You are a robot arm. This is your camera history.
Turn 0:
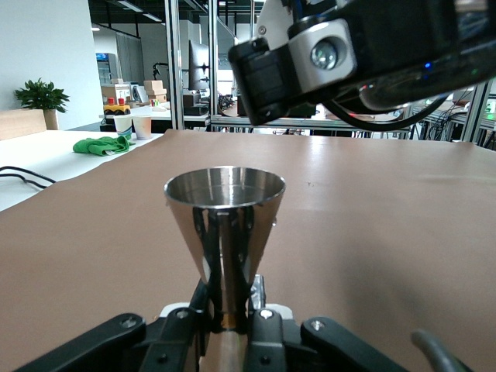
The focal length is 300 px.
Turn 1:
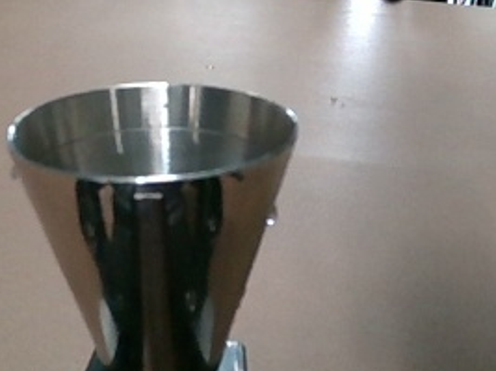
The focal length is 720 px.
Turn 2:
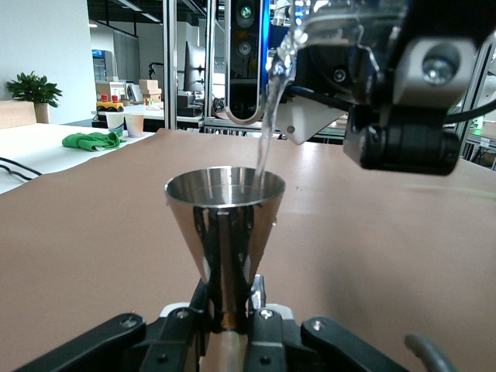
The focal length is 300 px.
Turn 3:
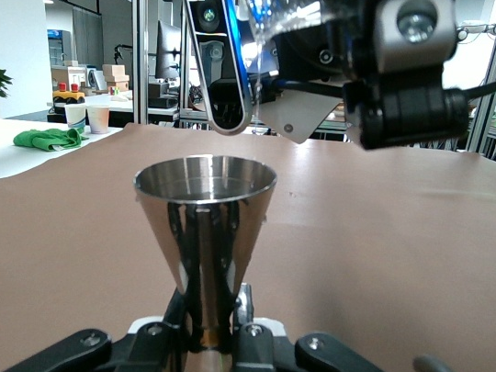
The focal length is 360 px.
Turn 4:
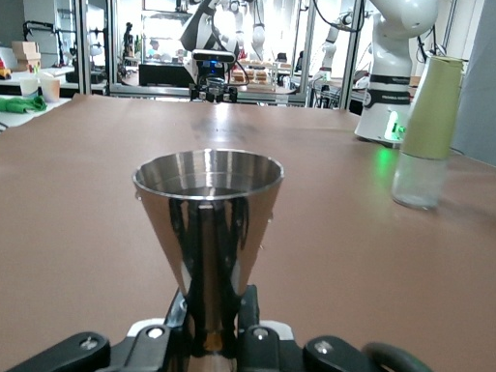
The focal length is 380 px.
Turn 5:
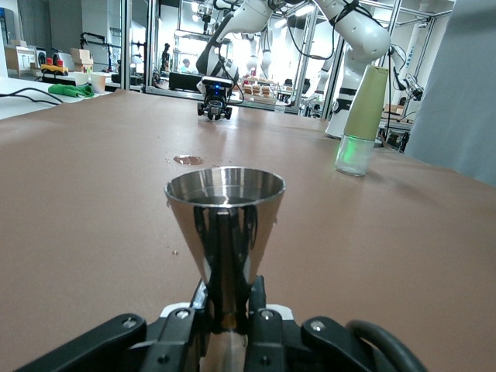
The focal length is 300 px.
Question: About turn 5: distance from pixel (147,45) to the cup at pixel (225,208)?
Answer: Approximately 92.9 inches.

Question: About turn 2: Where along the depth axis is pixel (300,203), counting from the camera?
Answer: The camera is 22.6 inches from pixel (300,203).

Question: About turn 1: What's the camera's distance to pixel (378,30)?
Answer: Around 37.6 inches.

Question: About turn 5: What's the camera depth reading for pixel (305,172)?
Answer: The depth is 25.4 inches.

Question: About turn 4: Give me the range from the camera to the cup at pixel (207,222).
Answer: Maybe 4.0 inches.

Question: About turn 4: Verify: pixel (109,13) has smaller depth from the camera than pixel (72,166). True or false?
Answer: false

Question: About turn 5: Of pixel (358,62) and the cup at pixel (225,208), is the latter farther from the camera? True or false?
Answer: false

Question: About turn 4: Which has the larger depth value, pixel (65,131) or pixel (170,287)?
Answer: Pixel (65,131) is further.

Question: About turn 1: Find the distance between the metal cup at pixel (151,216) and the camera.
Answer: Maybe 4.1 inches.

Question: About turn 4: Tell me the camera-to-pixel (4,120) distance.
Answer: Pixel (4,120) sits about 41.4 inches away.

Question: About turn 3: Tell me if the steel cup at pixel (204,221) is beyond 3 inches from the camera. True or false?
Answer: true

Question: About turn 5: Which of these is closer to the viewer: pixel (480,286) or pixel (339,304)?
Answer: Going with pixel (339,304).

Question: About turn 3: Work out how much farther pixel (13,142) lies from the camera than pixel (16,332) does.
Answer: It's 24.5 inches farther away.

